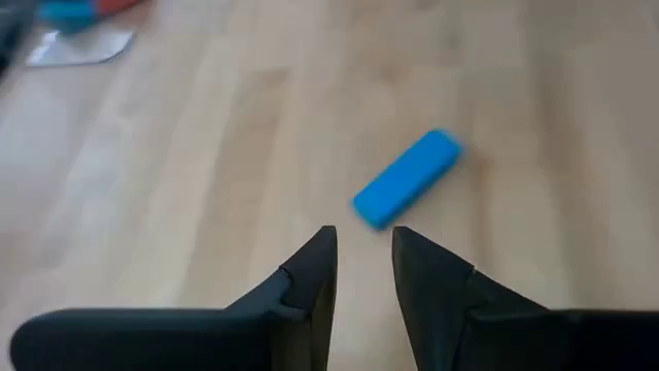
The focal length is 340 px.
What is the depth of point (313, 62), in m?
0.293
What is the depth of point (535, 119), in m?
0.228
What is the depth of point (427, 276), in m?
0.075
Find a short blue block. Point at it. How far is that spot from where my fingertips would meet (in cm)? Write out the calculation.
Where the fingertips would meet: at (363, 247), depth ≈ 11.0 cm
Short blue block: at (383, 200), depth ≈ 20.8 cm
Forward = object depth − fingertip depth = 20.8 − 11.0 = 9.8 cm
Right of the fingertips ≈ 2.2 cm
Down from the fingertips ≈ -1.2 cm
Straight-line distance = √(forward² + right² + down²) = √(9.8² + 2.2² + (-1.2)²) = 10.1 cm
